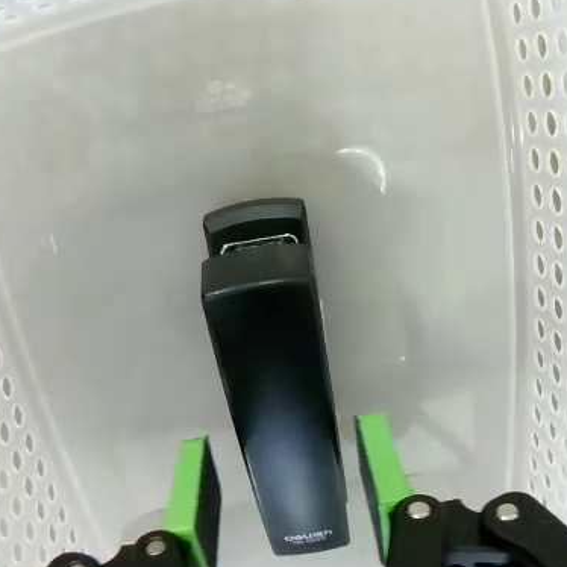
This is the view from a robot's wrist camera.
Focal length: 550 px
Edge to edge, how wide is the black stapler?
Best guess: 27 mm.
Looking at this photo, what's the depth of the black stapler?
The camera is 138 mm from the black stapler.
